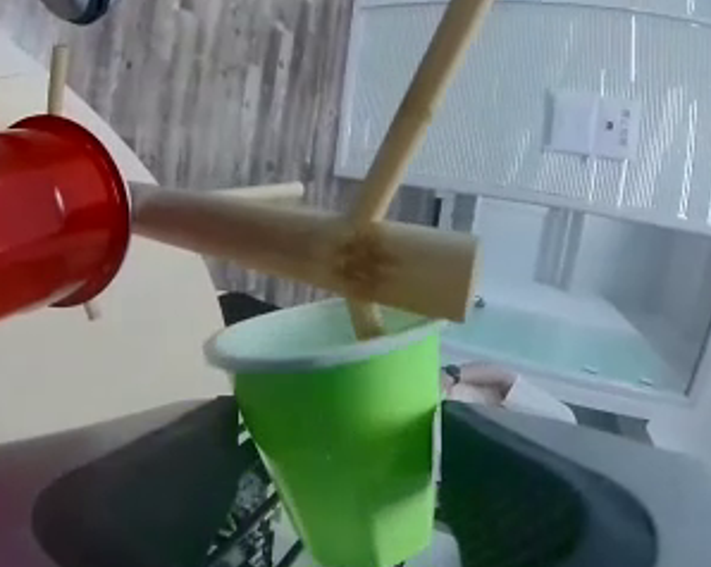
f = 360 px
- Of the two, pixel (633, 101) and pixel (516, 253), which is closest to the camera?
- Pixel (633, 101).
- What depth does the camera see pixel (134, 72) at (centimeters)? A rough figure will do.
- 89 centimetres.
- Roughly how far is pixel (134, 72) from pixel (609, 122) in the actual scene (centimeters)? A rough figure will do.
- 208 centimetres.
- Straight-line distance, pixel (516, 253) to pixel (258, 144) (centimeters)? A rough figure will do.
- 378 centimetres.
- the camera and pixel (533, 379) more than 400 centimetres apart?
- No.
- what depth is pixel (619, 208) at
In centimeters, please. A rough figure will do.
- 157 centimetres.
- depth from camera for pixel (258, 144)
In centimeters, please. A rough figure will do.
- 150 centimetres.
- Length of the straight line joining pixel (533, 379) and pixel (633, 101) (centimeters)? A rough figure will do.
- 156 centimetres.
